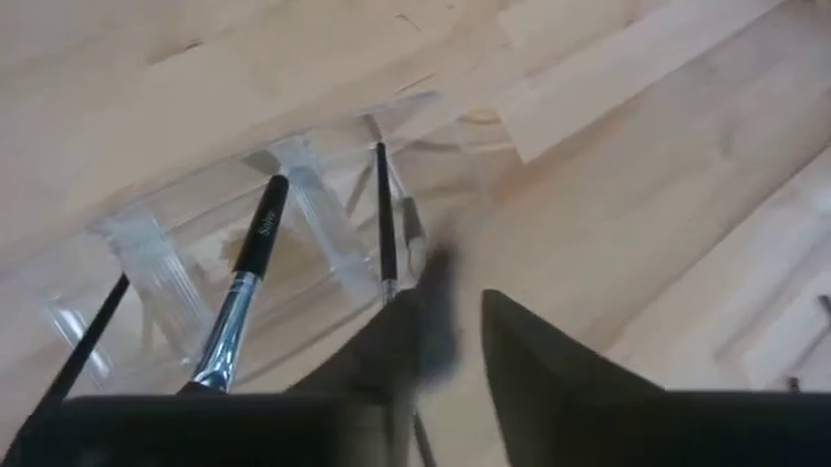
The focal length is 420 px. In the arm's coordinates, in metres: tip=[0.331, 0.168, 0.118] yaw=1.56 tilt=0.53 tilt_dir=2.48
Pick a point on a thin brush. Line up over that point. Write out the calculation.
Thin brush: at (384, 222)
Where the gripper would land: (351, 282)
Offset right in the image ≈ 0.019 m
Offset up in the image ≈ 0.034 m
Image right, in the arm's axes = (cos(yaw), sin(yaw)) = (cos(1.56), sin(1.56)) = (0.011, 1.000)
Image up, in the arm's axes = (-sin(yaw), cos(yaw)) = (-1.000, 0.011)
Move = offset right × image right + offset up × image up = 0.019 × (0.011, 1.000) + 0.034 × (-1.000, 0.011) = (-0.034, 0.019) m
New position = tip + move = (0.331, 0.168) + (-0.034, 0.019) = (0.297, 0.187) m
Distance to move = √((-0.034)² + 0.019²) = 0.039 m
Lined up before moving (within 0.02 m)? 0.039 ≥ 0.02, so no
